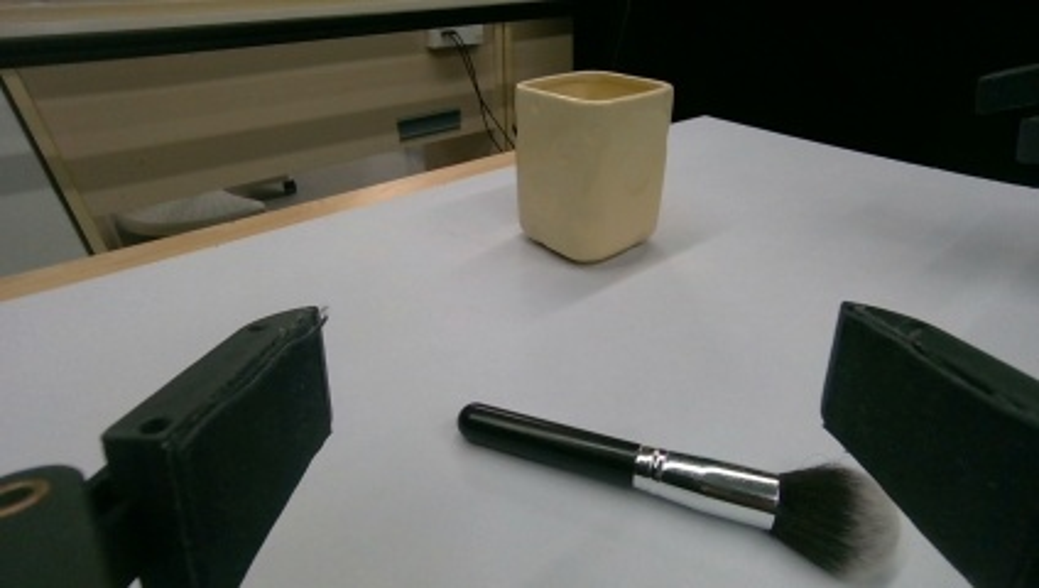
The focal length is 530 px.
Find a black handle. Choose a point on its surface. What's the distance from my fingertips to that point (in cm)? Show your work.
Where the fingertips would meet: at (566, 328), depth ≈ 11.4 cm
Black handle: at (581, 452), depth ≈ 21.4 cm
Ahead = object depth − fingertip depth = 21.4 − 11.4 = 10.0 cm
Right of the fingertips ≈ 1.5 cm
Down from the fingertips ≈ 5.6 cm
Total distance = √(ahead² + right² + down²) = √(10.0² + 1.5² + 5.6²) = 11.6 cm
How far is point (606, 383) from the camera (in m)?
0.27
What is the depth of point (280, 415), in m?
0.08
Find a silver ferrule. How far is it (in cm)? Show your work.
Pixel: (731, 491)
Edges: (700, 510), (711, 462)
Span in the image = √((711 − 700)² + (510 − 462)²) = 49 px
True span ≈ 1.8 cm
Depth = focal length × true span / span in the image = 530 × 1.8 / 49 = 19.5 cm
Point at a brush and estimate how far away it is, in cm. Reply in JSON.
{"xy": [819, 508], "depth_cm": 18.4}
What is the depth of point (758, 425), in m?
0.24
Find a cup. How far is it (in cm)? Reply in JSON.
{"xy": [594, 116], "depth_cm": 30.7}
